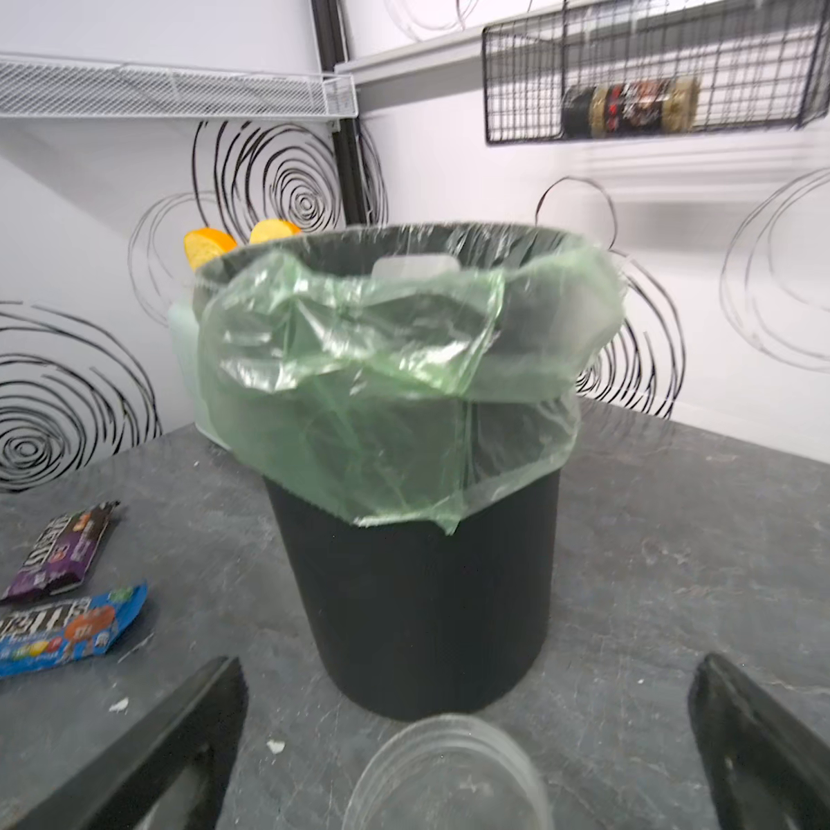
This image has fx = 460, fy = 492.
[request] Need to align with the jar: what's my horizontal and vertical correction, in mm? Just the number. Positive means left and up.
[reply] [13, -198]
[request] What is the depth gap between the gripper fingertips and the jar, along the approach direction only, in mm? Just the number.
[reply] 92
